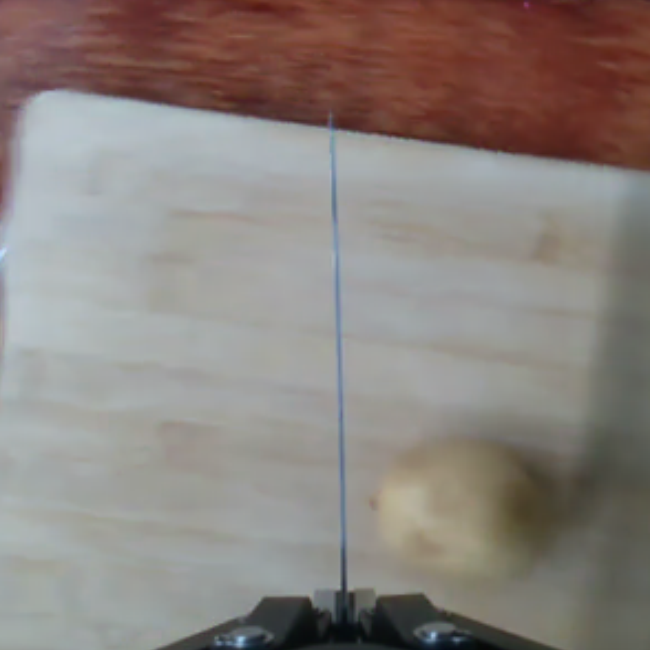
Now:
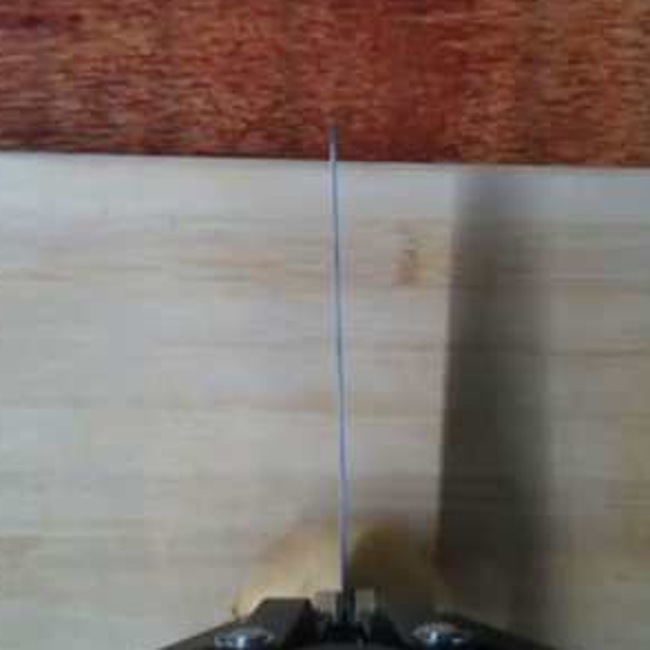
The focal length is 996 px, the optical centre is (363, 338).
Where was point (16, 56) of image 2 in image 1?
[244, 35]
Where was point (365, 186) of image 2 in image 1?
[521, 176]
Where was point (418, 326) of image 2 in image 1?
[548, 295]
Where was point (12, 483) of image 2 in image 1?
[200, 381]
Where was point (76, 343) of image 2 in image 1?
[265, 275]
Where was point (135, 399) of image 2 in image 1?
[308, 326]
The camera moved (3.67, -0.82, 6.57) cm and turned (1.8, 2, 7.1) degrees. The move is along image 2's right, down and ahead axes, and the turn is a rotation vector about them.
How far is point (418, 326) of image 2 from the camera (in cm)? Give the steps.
Same point in image 1: (548, 295)
Lens distortion: small
Corrected for the turn = (548, 295) rotated by (-1.8, -2, -7.1) degrees = (507, 306)
Shift in x = 507 - 418 = 89 px
Pixels from centre = 507 - 363 = 144 px
Depth = (focal length * move right - pixels from centre * move ahead) / shift = (996 * 3.67 - 144 * 6.57) / 89 = (3655.32 - 946.08) / 89 = 2709.24 / 89 = 30.4 cm
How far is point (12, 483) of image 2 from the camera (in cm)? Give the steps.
Same point in image 1: (200, 381)
Lens distortion: small
Corrected for the turn = (200, 381) rotated by (-1.8, -2, -7.1) degrees = (172, 435)
Shift in x = 172 - 12 = 160 px
Pixels from centre = 172 - 363 = -191 px
Depth = (focal length * move right - pixels from centre * move ahead) / shift = (996 * 3.67 - (-191) * 6.57) / 160 = (3655.32 - (-1254.87)) / 160 = 4910.19 / 160 = 30.7 cm
